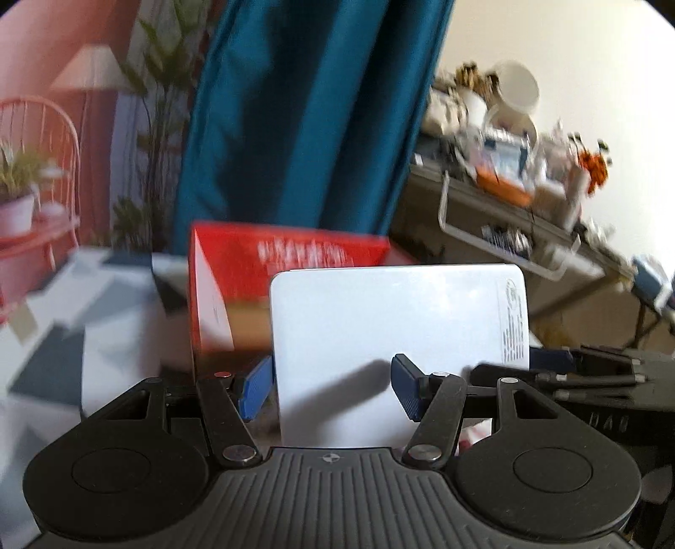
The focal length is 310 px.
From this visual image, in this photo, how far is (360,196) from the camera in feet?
1.789

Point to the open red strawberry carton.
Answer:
[291, 258]

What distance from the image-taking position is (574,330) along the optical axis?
1.120 metres

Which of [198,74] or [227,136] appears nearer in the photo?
[227,136]

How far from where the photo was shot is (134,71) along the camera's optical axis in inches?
23.54

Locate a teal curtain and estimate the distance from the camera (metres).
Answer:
(304, 110), 0.399 metres

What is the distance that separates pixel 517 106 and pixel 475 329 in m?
1.056

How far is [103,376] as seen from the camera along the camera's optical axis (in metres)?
0.275

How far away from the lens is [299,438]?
0.148 metres

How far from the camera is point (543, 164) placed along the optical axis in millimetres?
767

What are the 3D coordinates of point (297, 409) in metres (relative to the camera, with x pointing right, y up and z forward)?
(-0.017, -0.062, 0.149)

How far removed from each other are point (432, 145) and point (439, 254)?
489 mm

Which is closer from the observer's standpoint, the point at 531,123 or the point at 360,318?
the point at 360,318

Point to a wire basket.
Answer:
(506, 228)

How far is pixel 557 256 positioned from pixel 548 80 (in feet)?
2.365

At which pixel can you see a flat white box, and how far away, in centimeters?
(392,338), 16.5 centimeters

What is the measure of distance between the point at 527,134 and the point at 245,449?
1186 millimetres

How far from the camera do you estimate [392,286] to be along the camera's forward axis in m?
0.169

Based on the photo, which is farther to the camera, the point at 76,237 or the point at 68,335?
the point at 76,237

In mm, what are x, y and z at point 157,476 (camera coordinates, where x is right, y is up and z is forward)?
(-35, -38, 47)

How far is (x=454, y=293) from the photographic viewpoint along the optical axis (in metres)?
0.179
